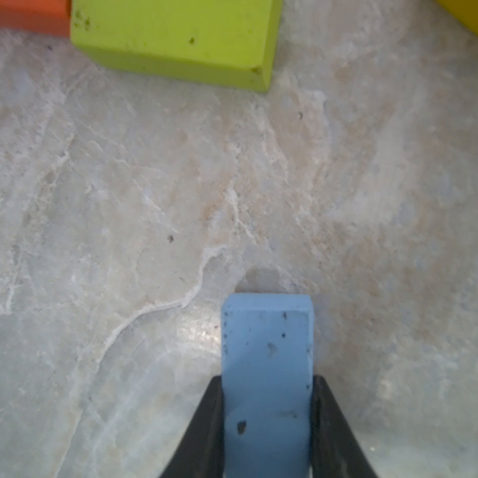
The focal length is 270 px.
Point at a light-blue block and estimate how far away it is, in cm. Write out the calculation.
Location: (266, 322)
Edges: (222, 385), (312, 385)
Span in pixels = 312 - 222 = 90 px
Physical span ~ 2.8 cm
Distance = focal length * physical span / span in pixels = 270 * 2.8 / 90 = 8.4 cm
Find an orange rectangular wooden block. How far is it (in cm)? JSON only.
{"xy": [19, 17], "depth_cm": 8.9}
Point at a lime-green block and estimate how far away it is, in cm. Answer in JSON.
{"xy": [194, 40], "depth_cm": 7.9}
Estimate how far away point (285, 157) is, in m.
0.093
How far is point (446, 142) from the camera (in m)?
0.087
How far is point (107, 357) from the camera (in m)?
0.109
